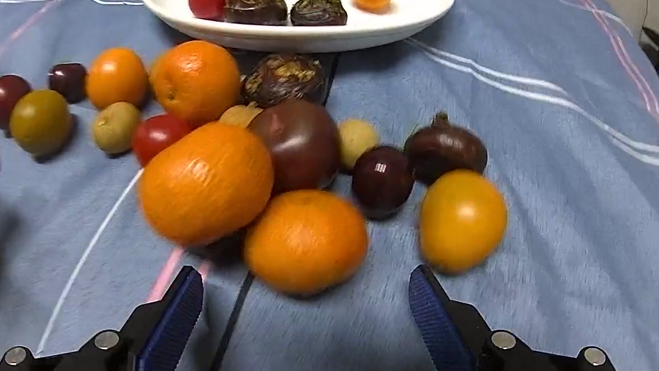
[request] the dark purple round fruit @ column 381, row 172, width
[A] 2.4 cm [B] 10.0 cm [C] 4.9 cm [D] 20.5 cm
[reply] [A] 2.4 cm
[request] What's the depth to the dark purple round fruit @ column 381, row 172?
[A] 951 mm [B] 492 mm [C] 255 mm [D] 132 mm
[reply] [D] 132 mm
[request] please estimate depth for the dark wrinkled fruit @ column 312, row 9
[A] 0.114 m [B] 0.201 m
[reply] [B] 0.201 m
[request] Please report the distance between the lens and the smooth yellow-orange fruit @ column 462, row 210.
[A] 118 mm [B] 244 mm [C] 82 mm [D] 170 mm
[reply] [A] 118 mm
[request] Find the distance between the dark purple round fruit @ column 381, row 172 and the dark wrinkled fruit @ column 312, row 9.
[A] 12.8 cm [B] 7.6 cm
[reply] [A] 12.8 cm
